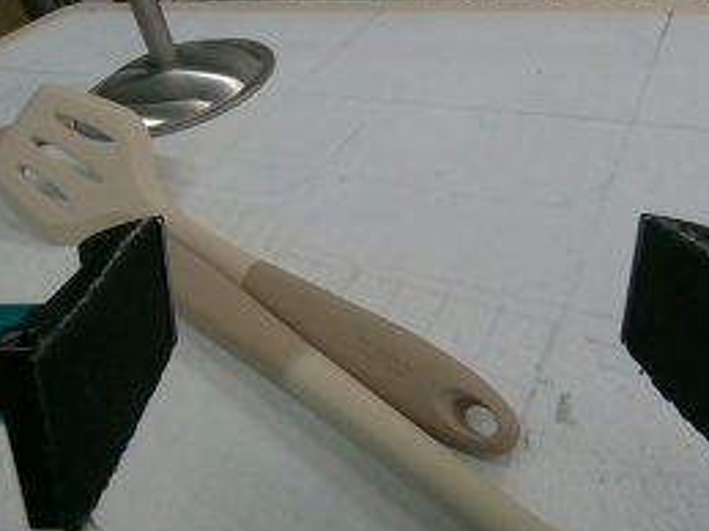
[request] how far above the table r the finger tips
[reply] The tool tip's height over the table is 3 inches.
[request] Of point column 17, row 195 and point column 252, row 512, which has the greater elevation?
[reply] Of point column 17, row 195 and point column 252, row 512, point column 17, row 195 is higher.
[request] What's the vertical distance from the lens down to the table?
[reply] The lens's height over the table is 6 inches.
